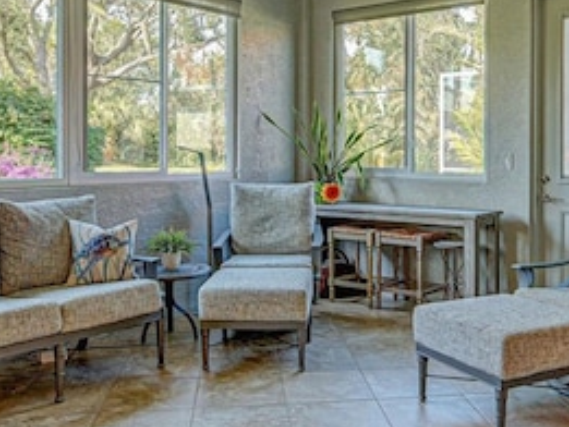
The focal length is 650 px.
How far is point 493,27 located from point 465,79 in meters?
0.45

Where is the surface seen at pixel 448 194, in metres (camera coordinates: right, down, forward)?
(1.29, -0.15, 4.99)

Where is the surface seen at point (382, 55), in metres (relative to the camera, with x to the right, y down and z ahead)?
(0.83, -1.32, 5.35)

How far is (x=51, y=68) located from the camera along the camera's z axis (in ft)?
13.3

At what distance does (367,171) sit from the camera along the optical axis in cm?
544

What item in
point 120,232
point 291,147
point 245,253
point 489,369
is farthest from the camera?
point 291,147

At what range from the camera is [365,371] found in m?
3.47

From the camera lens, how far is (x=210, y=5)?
490 centimetres

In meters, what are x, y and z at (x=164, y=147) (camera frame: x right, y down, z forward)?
(-0.86, -0.49, 4.72)

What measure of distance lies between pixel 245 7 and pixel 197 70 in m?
0.70

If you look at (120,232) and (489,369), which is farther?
(120,232)

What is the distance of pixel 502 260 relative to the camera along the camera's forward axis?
4.69 meters

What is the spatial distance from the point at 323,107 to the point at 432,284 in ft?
5.92

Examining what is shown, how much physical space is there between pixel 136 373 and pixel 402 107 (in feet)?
9.96

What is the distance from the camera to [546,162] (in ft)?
15.0

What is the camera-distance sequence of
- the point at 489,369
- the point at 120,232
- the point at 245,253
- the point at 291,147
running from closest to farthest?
the point at 489,369 → the point at 120,232 → the point at 245,253 → the point at 291,147

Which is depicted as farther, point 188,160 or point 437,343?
point 188,160

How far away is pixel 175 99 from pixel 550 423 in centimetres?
335

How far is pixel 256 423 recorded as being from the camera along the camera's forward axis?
9.21 ft

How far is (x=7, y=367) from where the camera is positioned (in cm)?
365

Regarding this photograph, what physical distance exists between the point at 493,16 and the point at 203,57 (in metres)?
2.20

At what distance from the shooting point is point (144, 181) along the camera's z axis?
4.53m

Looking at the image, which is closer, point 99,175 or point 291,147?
point 99,175
